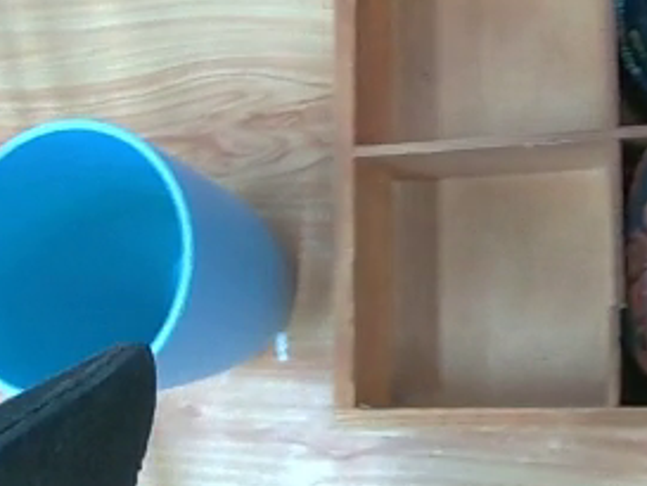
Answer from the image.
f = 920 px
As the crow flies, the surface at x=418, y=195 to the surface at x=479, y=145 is 54 mm.
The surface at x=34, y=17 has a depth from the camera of 407 mm.
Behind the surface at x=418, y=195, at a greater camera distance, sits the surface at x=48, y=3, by 71 mm.
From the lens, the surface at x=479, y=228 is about 326 mm away.
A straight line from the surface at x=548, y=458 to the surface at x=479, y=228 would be 84 mm long.
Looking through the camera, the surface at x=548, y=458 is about 311 mm away.
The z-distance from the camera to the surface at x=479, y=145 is 284 mm.
